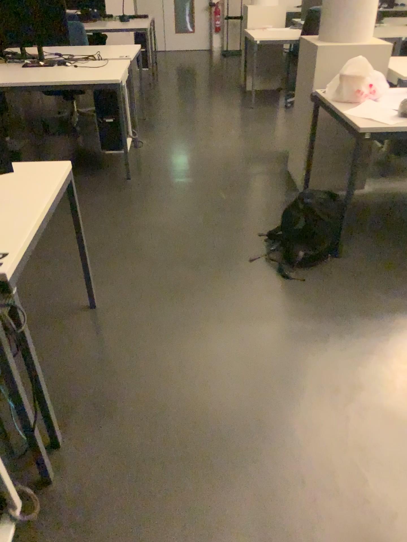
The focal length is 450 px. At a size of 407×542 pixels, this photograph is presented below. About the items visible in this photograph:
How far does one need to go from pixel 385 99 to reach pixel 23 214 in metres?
2.12

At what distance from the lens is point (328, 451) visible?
153 centimetres

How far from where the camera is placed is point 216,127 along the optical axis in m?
4.64

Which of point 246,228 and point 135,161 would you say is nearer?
point 246,228

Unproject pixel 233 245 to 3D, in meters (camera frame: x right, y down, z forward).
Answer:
(0.18, -0.12, 2.67)

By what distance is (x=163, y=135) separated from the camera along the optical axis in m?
4.44

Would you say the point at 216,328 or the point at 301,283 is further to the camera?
the point at 301,283

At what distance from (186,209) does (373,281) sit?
132 centimetres

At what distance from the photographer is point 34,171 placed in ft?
5.59

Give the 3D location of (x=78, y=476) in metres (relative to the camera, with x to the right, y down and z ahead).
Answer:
(-0.40, 0.69, 1.47)

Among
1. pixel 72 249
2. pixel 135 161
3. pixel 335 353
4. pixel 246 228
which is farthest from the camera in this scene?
pixel 135 161

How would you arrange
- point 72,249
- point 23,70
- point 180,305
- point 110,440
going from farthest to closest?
point 23,70 → point 72,249 → point 180,305 → point 110,440

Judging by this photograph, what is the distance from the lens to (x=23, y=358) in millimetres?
1220

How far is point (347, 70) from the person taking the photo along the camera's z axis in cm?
246

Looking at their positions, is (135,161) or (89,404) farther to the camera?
(135,161)

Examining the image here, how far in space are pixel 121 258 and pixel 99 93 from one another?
5.13 ft

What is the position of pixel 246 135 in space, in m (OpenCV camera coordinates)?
(0.42, -1.26, 4.38)

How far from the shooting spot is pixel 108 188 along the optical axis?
339cm

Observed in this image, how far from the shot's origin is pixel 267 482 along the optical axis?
1.43m

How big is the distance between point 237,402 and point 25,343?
839mm

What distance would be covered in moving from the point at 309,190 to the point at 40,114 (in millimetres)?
2838

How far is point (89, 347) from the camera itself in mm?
1969

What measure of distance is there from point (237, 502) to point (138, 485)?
0.32 metres
